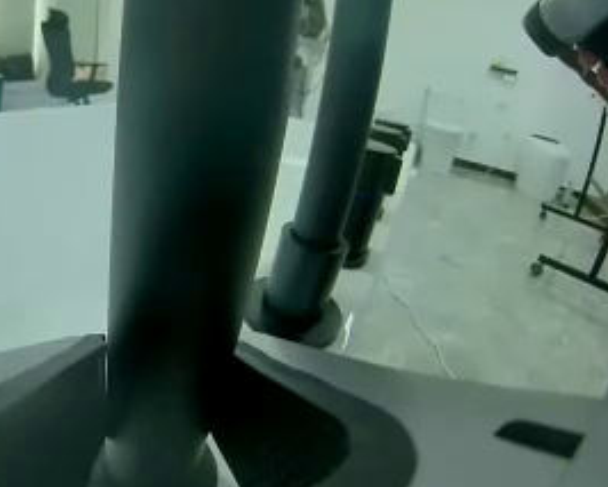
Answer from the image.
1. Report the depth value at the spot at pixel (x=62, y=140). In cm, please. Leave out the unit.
61.5
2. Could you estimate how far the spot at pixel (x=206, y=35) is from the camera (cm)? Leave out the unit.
6.0
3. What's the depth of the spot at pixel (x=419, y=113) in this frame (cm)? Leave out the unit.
389.6
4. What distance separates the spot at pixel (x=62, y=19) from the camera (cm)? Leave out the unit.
215.0
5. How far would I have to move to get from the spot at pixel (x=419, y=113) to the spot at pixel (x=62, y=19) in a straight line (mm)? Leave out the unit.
3872
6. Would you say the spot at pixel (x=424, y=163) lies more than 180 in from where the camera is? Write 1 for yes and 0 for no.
0
